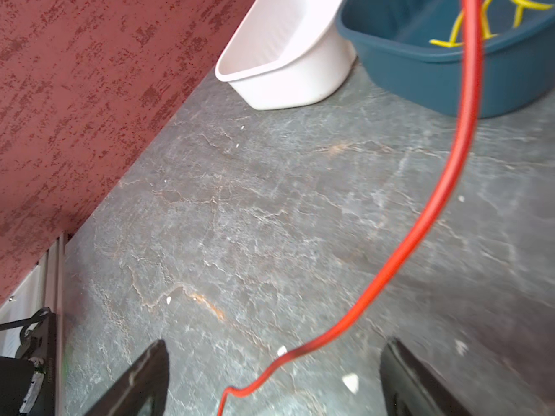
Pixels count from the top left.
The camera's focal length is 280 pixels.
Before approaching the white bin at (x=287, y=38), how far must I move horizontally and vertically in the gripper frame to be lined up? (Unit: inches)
Right: 1.2 inches, then up: 3.7 inches.
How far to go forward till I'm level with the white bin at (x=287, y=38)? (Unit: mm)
Approximately 404 millimetres.
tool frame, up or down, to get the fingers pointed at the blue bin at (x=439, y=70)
Up.
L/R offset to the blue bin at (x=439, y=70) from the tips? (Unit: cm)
Right: 10.1 centimetres.
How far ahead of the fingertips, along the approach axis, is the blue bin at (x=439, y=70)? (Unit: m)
Approximately 0.115 metres.
